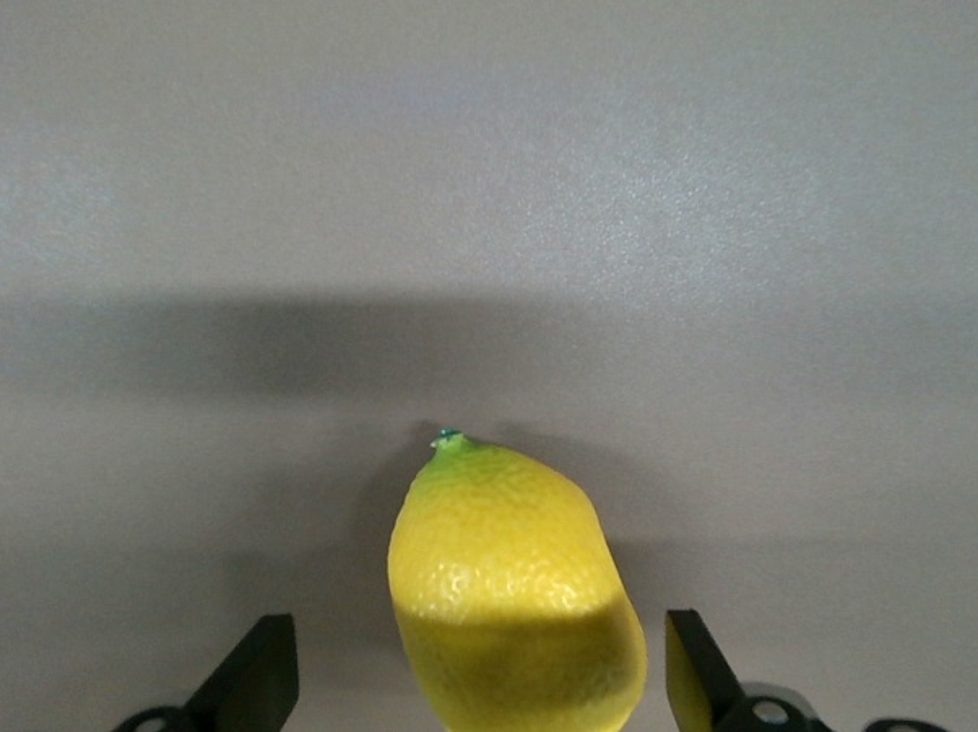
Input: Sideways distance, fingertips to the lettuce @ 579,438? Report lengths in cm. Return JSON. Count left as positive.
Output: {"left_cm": null}
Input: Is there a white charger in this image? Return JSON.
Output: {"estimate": false}
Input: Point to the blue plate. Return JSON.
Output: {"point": null}
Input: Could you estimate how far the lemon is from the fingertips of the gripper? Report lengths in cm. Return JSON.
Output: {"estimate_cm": 3.2}
